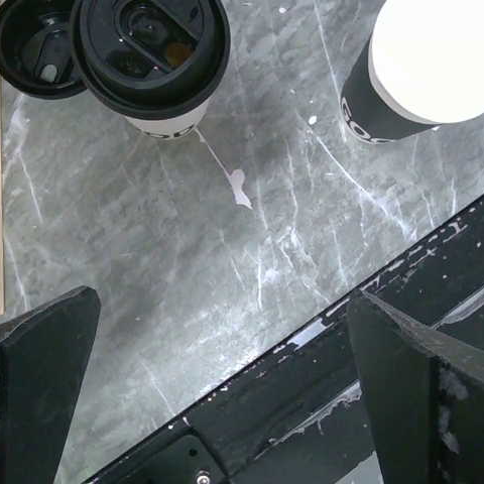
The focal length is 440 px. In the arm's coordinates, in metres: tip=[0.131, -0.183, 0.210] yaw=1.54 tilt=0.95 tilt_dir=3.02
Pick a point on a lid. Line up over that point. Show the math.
Lid: pixel (149, 40)
Going straight down, the gripper lands at: (201, 279)
Error right in the image: about -0.033 m
Error up in the image: about 0.130 m
Image right, in the arm's axes = (cos(yaw), sin(yaw)) = (cos(1.54), sin(1.54)) = (0.031, 1.000)
Image up, in the arm's axes = (-sin(yaw), cos(yaw)) = (-1.000, 0.031)
Move = error right * image right + error up * image up = -0.033 * (0.031, 1.000) + 0.130 * (-1.000, 0.031) = (-0.131, -0.029) m
Target = tip + move = (0.131, -0.183) + (-0.131, -0.029) = (0.000, -0.212) m
Length of the move = sqrt((-0.131)^2 + (-0.029)^2) = 0.134 m
Already lined up (within 0.02 m)? 0.134 >= 0.02, so no
